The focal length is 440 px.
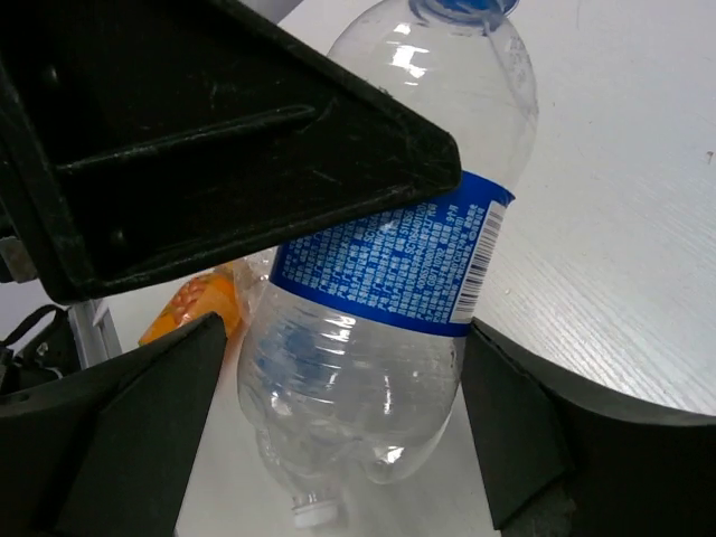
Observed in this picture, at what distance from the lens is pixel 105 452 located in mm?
80

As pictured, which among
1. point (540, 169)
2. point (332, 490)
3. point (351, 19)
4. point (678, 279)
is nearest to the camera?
point (678, 279)

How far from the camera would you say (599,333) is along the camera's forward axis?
30.8 centimetres

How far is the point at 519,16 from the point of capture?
0.44 m

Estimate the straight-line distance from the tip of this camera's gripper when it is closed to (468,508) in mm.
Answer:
225

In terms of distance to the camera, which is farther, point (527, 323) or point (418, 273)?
point (527, 323)

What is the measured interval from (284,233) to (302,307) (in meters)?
0.03

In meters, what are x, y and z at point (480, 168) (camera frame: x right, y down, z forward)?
(0.030, -0.026, 0.108)

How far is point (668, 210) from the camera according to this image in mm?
318

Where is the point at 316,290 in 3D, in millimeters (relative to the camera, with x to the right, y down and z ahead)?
(-10, 4, 109)

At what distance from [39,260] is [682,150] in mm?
405

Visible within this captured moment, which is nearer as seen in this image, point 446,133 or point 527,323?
point 446,133

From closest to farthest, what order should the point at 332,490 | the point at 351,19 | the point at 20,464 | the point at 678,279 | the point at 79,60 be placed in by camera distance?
the point at 20,464, the point at 79,60, the point at 678,279, the point at 332,490, the point at 351,19

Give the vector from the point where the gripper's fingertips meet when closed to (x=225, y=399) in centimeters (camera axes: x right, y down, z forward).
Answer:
(-11.8, 10.0, 26.0)

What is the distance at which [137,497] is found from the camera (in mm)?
92

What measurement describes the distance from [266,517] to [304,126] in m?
0.35

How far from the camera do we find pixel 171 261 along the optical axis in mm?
87

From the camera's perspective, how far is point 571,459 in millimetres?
72

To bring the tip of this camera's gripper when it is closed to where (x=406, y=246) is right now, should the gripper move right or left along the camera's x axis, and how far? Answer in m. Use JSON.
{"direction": "right", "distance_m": 0.018}

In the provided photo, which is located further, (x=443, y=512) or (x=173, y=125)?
(x=443, y=512)

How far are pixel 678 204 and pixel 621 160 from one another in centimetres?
5.4

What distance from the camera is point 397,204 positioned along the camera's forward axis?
0.330ft

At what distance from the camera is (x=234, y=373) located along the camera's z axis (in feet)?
1.36

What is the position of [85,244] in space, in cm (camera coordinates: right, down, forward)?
(-5.0, -0.6, 7.9)

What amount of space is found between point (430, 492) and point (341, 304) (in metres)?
0.26

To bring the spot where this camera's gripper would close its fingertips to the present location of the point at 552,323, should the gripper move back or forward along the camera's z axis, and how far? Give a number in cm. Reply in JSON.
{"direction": "forward", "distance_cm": 17.3}

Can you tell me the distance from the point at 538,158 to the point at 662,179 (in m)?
0.09
